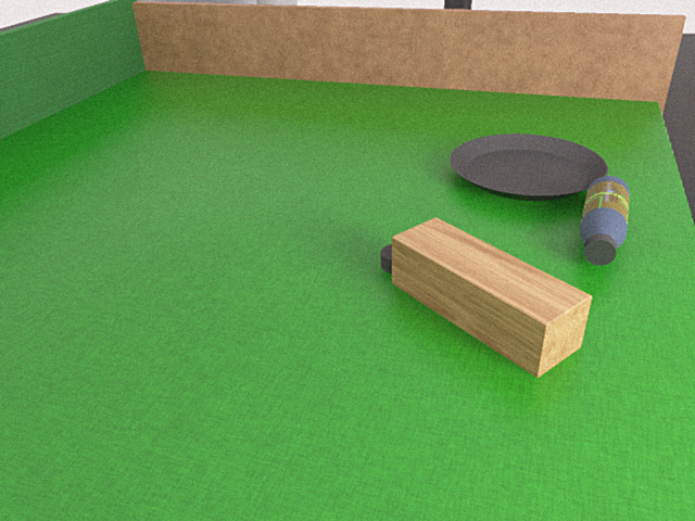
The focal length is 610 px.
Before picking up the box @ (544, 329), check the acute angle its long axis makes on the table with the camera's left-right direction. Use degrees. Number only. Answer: 52
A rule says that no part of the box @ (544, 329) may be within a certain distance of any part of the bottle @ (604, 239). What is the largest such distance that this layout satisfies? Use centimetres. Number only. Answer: 11
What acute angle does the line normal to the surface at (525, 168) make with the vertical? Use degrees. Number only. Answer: 0
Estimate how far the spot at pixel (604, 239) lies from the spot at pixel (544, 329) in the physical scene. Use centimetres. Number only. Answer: 18
